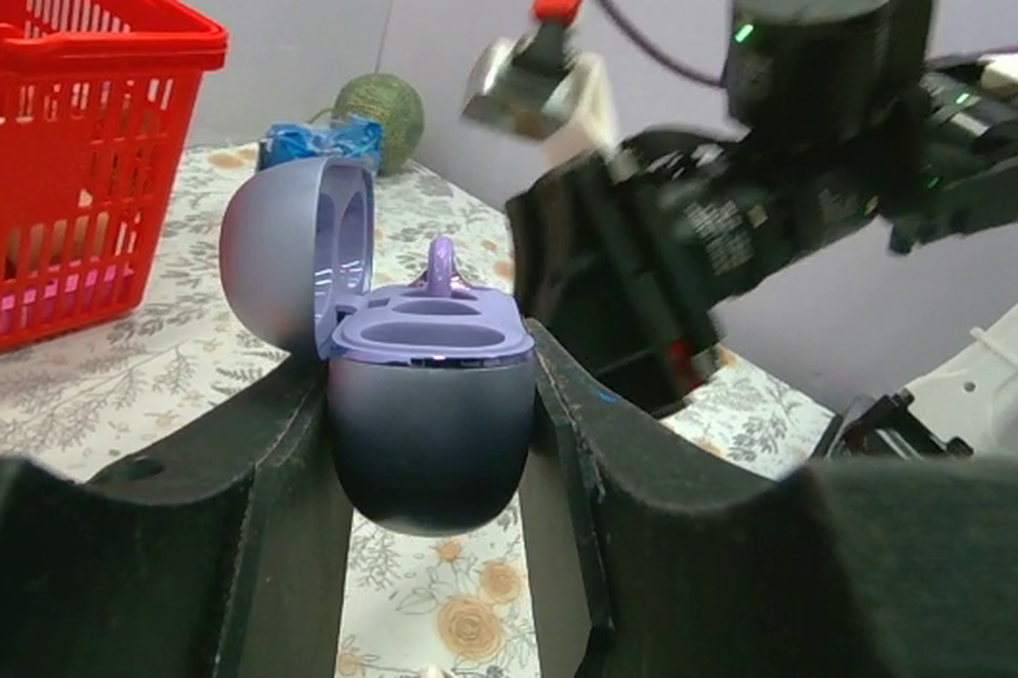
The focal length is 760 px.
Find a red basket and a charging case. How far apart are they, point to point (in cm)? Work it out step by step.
Red basket: at (29, 181), depth ≈ 45.9 cm
Charging case: at (431, 358), depth ≈ 9.0 cm
Difference across the image ≈ 25.8 cm
Depth difference = 45.9 − 9.0 = 36.9 cm
Total distance = √(difference across the image² + depth difference²) = √(25.8² + 36.9²) = 45.0 cm
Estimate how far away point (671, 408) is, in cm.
27.4
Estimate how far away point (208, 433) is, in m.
0.088
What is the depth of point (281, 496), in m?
0.079
